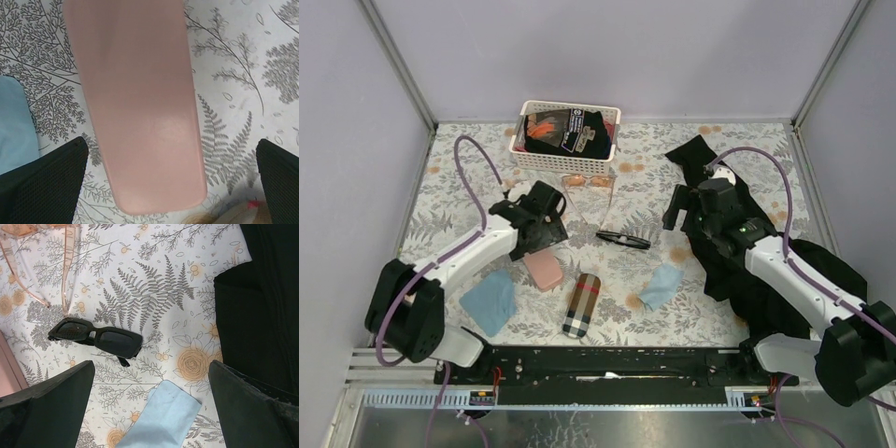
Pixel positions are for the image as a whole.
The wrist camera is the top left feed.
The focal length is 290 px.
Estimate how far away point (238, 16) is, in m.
0.197
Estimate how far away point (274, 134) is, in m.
0.233
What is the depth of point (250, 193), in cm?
25.2
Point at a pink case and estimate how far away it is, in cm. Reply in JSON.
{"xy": [136, 84], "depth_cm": 17.8}
